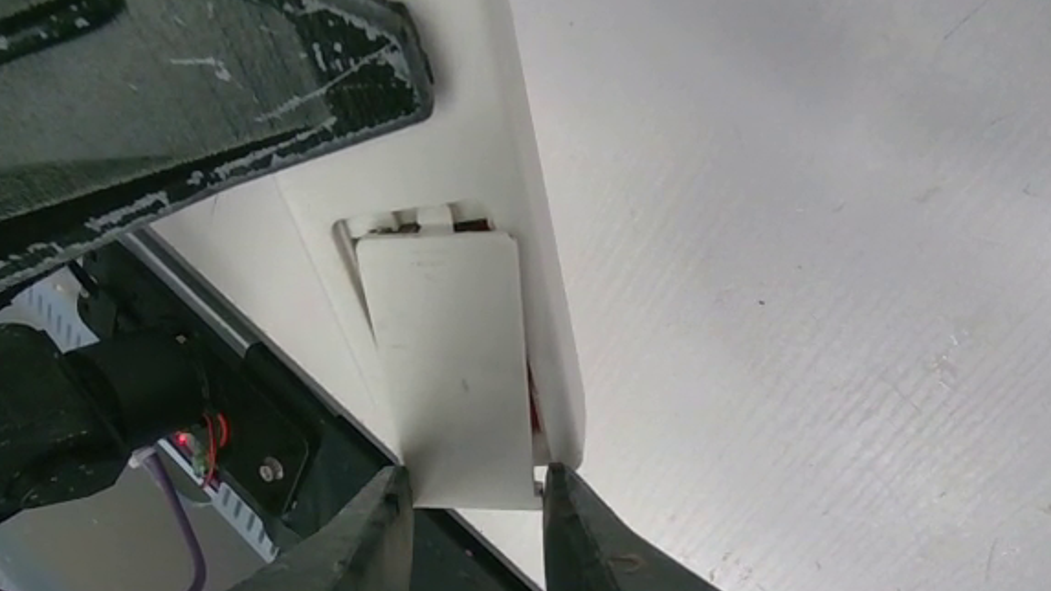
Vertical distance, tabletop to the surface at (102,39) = 21cm
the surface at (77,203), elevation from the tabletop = 21cm
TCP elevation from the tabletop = 16cm
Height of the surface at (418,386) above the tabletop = 17cm
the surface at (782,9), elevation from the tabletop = 0cm
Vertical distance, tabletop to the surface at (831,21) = 0cm
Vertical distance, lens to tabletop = 27cm
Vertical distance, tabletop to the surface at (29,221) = 21cm
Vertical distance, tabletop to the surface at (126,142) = 21cm
